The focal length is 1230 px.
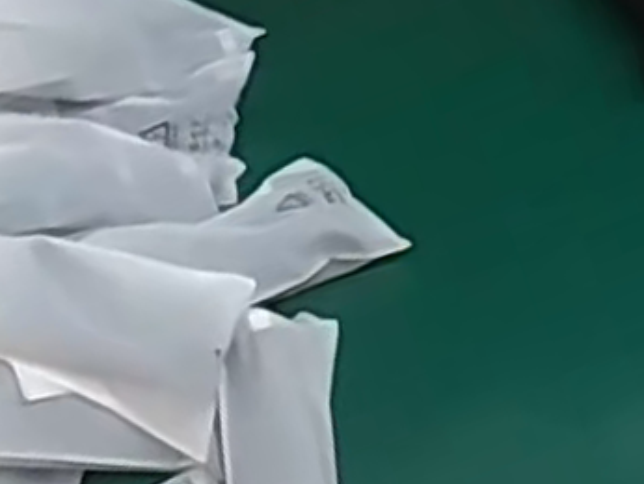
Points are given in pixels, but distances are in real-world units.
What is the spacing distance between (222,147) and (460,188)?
9.2 centimetres

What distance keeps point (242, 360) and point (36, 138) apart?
0.105m

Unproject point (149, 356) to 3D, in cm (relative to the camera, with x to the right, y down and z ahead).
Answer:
(-5.5, 3.7, 39.7)

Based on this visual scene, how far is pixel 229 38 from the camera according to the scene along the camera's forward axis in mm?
487

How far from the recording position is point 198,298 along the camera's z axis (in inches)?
16.23

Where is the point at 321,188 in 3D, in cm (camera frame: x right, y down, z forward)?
(0.0, -1.9, 44.5)

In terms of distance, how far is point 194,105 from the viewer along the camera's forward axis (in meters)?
0.461

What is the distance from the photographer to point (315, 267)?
44.0 cm

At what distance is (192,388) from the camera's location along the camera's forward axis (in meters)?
0.405

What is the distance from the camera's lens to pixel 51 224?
0.427m

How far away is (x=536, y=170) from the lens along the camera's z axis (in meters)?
0.472

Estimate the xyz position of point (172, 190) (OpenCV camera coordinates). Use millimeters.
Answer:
(-53, -18, 446)

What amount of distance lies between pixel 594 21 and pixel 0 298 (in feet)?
0.835

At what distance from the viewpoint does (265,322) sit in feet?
1.377

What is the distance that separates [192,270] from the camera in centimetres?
41.6

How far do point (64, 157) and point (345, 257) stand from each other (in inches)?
4.02

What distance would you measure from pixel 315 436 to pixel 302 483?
1.9 cm

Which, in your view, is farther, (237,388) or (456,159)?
(456,159)

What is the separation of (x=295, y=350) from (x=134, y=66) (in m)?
0.125
